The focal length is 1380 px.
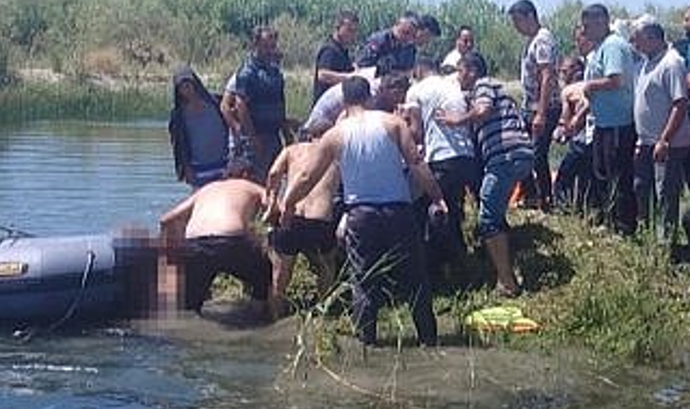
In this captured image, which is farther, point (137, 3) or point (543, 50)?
point (137, 3)

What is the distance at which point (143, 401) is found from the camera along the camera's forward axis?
26.7ft

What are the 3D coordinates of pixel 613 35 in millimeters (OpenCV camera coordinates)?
(1997, -1262, 10191)

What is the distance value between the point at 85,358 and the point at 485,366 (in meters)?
2.69

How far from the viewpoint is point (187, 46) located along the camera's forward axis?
158 feet

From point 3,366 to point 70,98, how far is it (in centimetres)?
2581

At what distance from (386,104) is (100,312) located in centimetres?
259

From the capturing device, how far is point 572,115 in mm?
11225

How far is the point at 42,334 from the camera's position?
10.1m

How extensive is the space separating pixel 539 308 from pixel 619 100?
1.68 meters

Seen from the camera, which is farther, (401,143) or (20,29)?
(20,29)

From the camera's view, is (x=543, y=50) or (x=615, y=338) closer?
(x=615, y=338)

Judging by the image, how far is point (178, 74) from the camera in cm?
1058

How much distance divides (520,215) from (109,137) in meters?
17.8

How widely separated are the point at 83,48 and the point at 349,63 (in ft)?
117

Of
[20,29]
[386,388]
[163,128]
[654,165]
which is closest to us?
[386,388]

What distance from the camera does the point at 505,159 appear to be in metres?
9.62

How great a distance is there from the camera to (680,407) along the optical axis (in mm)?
7744

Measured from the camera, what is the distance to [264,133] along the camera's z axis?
36.8ft

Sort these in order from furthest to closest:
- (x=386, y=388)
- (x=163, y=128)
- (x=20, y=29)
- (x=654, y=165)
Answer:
(x=20, y=29), (x=163, y=128), (x=654, y=165), (x=386, y=388)

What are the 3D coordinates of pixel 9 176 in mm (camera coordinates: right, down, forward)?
(-4728, -391, 20146)

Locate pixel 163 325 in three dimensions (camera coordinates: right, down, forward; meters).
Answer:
(-1.30, 0.88, 10.11)

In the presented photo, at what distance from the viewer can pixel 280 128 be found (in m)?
11.4
